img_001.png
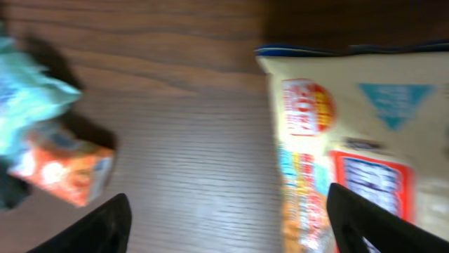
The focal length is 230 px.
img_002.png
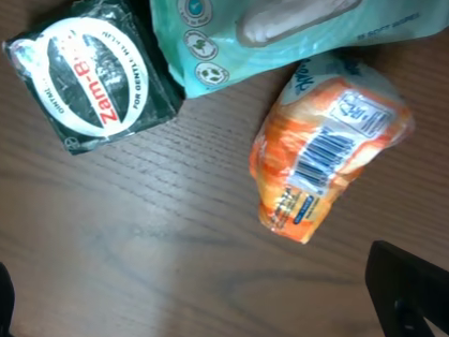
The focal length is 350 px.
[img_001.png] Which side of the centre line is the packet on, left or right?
left

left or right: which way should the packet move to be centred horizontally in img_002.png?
left

